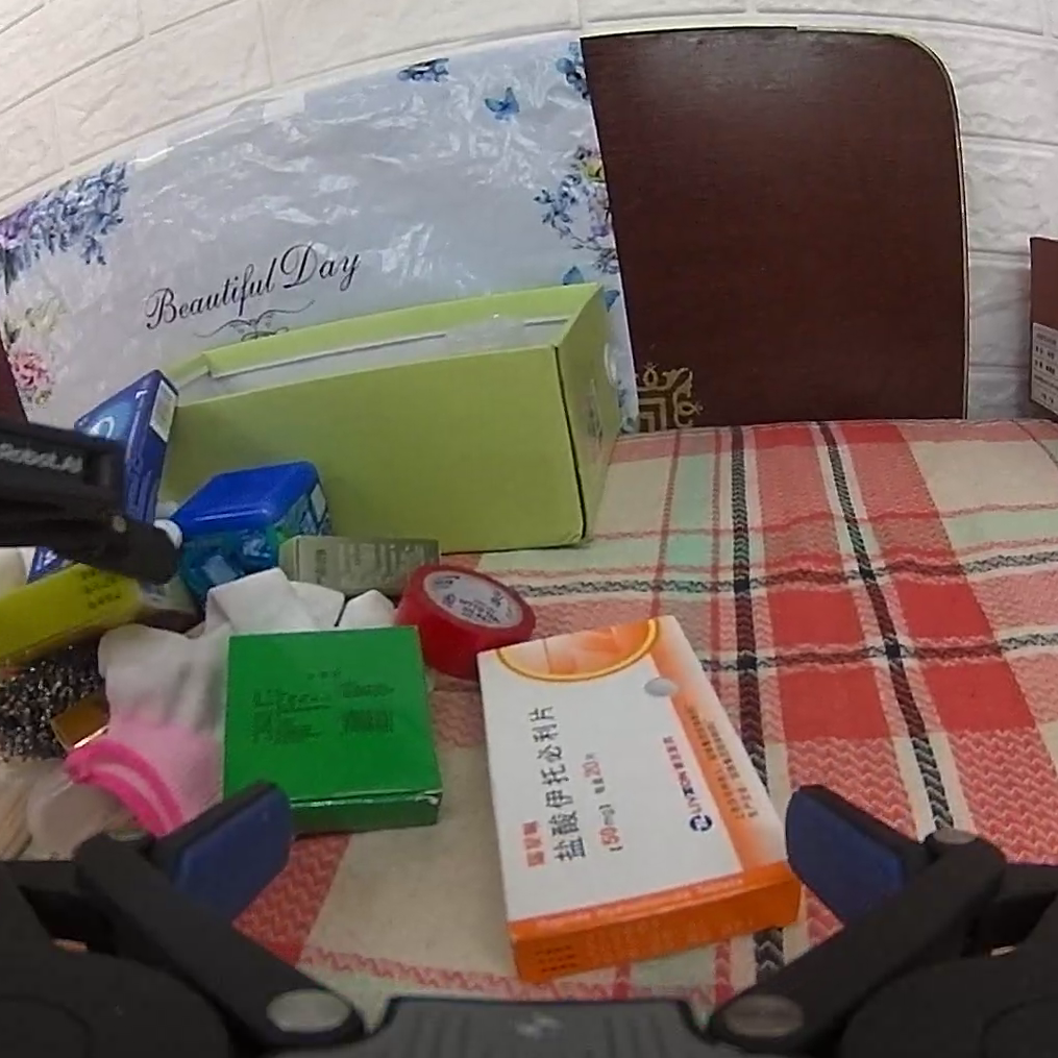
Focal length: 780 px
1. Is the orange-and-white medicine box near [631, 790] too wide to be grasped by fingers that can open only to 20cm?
No
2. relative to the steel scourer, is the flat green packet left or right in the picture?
Right
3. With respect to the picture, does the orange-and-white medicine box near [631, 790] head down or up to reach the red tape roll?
Up
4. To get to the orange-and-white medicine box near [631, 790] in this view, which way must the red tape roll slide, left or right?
Right
